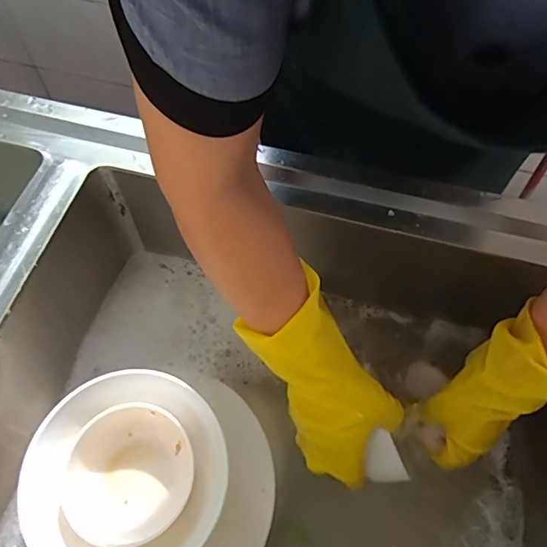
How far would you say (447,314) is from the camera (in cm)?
55.3

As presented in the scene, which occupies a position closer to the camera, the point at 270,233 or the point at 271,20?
the point at 271,20

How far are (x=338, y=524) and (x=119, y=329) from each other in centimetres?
32.3

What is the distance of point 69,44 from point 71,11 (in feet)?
0.280

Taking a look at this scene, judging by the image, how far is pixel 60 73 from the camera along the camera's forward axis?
129.4 centimetres

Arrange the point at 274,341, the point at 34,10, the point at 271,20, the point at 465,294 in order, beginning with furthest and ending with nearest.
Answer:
the point at 34,10, the point at 465,294, the point at 274,341, the point at 271,20

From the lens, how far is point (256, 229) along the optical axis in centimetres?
34.1

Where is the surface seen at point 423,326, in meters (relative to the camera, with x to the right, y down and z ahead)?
(0.181, 0.065, 0.571)

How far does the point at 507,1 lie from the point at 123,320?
48.6 centimetres

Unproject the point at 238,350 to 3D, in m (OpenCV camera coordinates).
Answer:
(-0.043, 0.092, 0.560)

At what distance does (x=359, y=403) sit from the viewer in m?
0.435

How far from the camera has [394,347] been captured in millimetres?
560

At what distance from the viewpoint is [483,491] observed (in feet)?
1.672

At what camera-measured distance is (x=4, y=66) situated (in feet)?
3.975

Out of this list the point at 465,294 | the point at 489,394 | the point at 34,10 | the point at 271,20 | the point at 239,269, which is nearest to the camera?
the point at 271,20

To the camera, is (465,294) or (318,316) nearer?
(318,316)

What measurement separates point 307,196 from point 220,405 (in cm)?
25.7

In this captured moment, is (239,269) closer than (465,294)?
Yes

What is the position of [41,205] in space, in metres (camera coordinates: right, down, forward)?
(-0.220, -0.064, 0.433)

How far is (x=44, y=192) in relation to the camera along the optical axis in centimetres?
43.9

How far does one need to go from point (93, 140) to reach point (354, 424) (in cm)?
38.1

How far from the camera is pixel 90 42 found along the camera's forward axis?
1.313 metres

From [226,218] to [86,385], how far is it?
26.8cm
